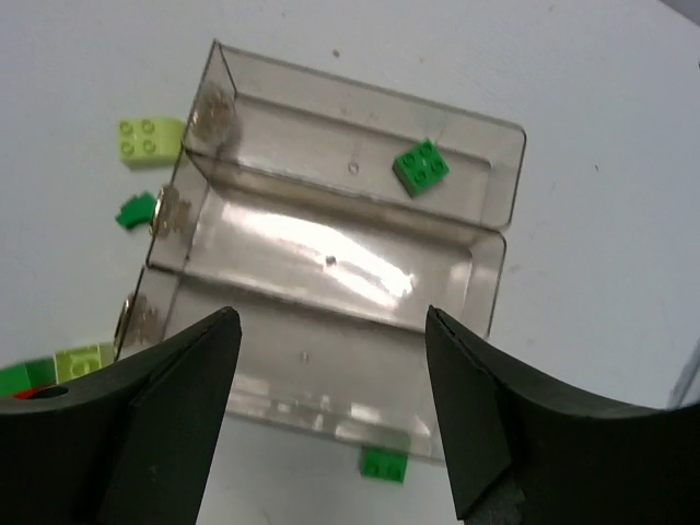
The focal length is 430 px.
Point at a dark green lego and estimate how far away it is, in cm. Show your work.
Location: (419, 168)
Edges: (401, 180), (439, 155)
Size in pixels = sqrt((439 - 401)^2 + (180 - 155)^2) = 45 px
Actual size ≈ 3.5 cm
Distance = focal length * actual size / size in pixels = 430 * 3.5 / 45 = 33.4 cm
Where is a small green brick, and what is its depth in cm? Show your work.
Location: (147, 141)
Edges: (150, 117), (150, 165)
Size in pixels = 165 - 117 = 48 px
Actual size ≈ 3.6 cm
Distance = focal length * actual size / size in pixels = 430 * 3.6 / 48 = 32.2 cm
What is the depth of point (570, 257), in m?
0.355
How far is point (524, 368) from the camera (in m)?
0.094
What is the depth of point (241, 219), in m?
0.340
